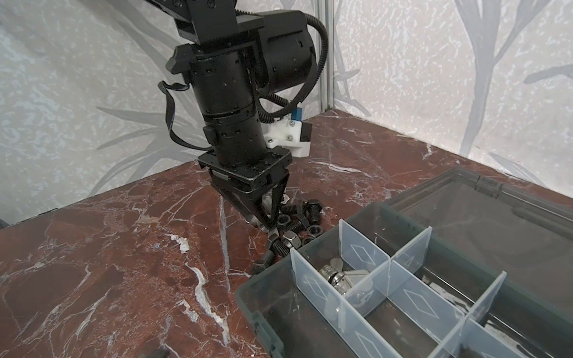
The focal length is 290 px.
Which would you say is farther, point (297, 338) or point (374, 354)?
point (297, 338)

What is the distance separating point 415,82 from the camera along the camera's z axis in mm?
577

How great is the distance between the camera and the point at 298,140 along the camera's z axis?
0.39 metres

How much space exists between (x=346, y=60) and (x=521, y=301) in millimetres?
616

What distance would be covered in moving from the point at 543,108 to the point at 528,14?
12.7cm

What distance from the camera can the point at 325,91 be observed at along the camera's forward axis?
2.587 feet

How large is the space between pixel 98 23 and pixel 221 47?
14.78 inches

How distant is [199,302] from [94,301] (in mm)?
123

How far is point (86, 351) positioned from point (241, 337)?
0.15 meters

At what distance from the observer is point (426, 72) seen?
550 millimetres

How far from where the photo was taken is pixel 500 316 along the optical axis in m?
0.25

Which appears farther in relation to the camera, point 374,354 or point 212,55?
point 212,55

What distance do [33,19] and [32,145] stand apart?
7.30 inches

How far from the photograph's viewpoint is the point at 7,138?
508mm

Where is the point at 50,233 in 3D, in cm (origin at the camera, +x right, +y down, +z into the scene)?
(-34.5, 7.7, 44.7)

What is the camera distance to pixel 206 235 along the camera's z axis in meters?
0.40

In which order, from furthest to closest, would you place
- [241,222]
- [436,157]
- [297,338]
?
[436,157], [241,222], [297,338]

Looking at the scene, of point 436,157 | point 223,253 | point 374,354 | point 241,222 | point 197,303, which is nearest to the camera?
point 374,354

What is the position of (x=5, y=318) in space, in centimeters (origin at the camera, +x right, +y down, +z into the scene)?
(-30.6, 14.5, 33.0)

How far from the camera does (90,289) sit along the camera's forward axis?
0.35 meters

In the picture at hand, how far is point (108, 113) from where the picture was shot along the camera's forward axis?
570 mm

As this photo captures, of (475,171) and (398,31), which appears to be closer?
(475,171)

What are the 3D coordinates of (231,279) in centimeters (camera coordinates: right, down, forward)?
(-6.3, 11.1, 33.4)
